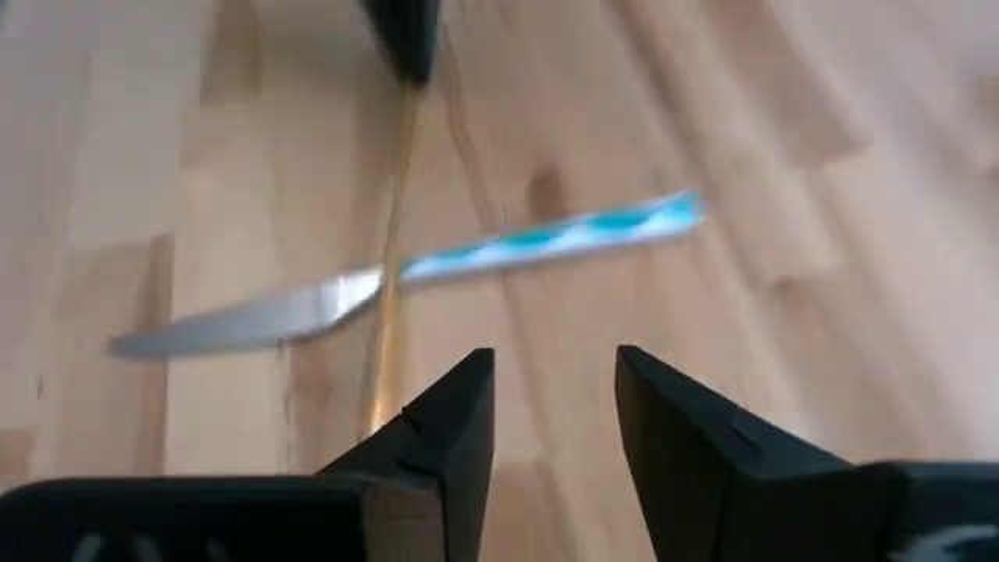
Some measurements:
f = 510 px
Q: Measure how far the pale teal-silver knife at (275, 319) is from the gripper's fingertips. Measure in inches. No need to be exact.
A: It measures 5 in.
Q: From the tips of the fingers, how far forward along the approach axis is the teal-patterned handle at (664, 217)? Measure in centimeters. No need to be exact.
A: 11 cm more.
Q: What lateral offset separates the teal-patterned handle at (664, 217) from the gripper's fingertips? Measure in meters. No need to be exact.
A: 0.06 m right to line up with the teal-patterned handle at (664, 217).
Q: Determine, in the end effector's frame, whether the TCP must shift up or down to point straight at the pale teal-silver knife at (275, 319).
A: In the tool frame, pointing straight at the pale teal-silver knife at (275, 319) requires the gripper to move down.
